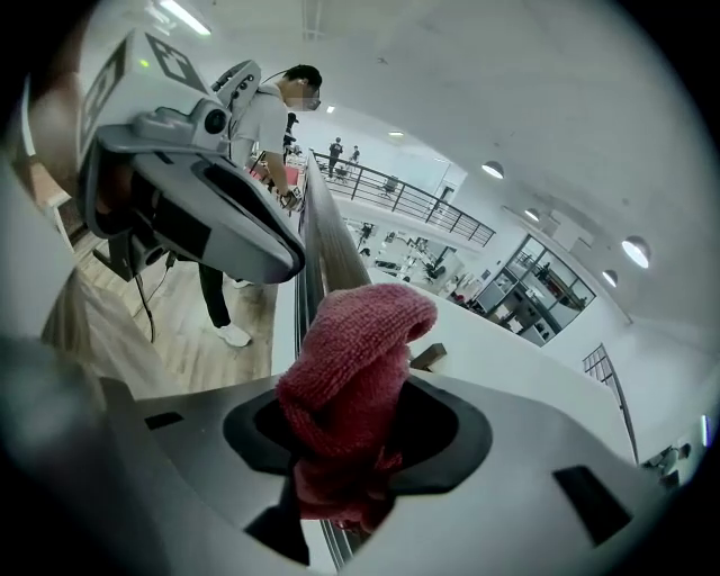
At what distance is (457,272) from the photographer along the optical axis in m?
8.002

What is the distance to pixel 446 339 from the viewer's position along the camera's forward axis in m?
1.730

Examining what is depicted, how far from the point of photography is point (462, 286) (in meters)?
7.607

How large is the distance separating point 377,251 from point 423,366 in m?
4.410

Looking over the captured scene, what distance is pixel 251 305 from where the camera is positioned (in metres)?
1.276

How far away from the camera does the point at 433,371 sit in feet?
5.888

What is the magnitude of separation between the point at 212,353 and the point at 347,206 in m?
4.248

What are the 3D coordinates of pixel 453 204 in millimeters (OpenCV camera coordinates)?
(3404, -2773, 5190)

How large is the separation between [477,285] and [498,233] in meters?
2.551

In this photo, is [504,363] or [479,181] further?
[479,181]

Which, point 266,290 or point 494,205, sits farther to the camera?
point 494,205

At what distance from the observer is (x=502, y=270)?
627.3 centimetres

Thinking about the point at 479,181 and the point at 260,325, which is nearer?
the point at 260,325

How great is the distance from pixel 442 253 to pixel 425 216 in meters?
4.311

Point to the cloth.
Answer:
(351, 388)

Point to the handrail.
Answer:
[327,242]

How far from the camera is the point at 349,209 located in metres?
4.334

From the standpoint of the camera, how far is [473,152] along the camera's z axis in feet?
11.757

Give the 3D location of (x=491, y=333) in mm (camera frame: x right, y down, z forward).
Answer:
(1219, 454, 1282)
